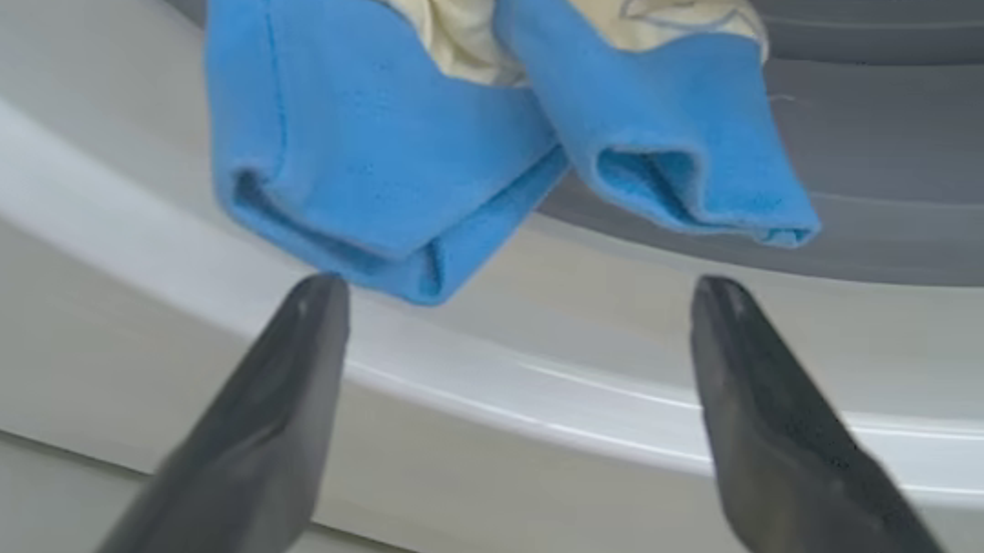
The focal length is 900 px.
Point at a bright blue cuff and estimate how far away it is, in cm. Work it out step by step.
Pixel: (384, 161)
Edges: (204, 47), (510, 233)
Apparent size = √((510 - 204)² + (233 - 47)²) = 358 px
Physical size ≈ 6.0 cm
Distance from the camera = focal length × physical size / apparent size = 900 × 6.0 / 358 = 15.1 cm
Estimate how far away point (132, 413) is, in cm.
32.4
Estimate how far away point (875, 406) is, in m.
0.239
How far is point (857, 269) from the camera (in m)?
0.196
